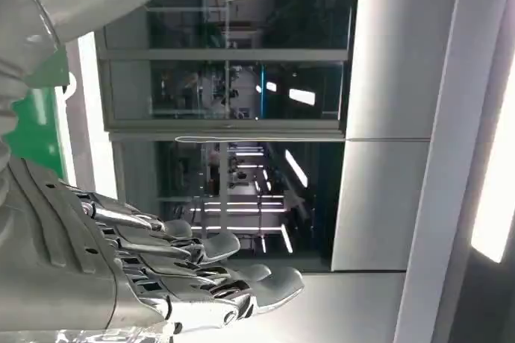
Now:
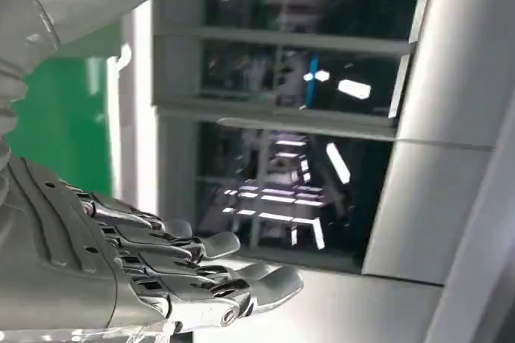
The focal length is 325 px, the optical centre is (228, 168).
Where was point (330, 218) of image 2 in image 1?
[295, 222]
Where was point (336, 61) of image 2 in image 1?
[283, 72]
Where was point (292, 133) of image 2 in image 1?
[248, 144]
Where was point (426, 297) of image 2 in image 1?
[391, 284]
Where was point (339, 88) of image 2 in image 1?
[290, 97]
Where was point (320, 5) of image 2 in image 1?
[261, 21]
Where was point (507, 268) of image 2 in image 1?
[456, 244]
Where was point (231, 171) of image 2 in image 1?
[193, 187]
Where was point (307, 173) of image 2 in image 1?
[268, 182]
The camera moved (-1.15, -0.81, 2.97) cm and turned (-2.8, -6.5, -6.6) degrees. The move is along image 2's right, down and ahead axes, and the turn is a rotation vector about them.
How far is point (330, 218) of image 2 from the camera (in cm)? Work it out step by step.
In image 1: (295, 222)
Lens distortion: small
With the camera's turn undone = (295, 222) rotated by (2.8, 6.5, 6.6) degrees = (328, 217)
Shift in x = 328 - 330 = -2 px, too small to triangulate
Estimated depth ≈ 281.1 cm
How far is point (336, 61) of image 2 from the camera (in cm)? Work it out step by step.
In image 1: (283, 72)
Lens distortion: small
With the camera's turn undone = (283, 72) rotated by (2.8, 6.5, 6.6) degrees = (335, 61)
Shift in x = 335 - 336 = -1 px, too small to triangulate
Estimated depth ≈ 251.3 cm
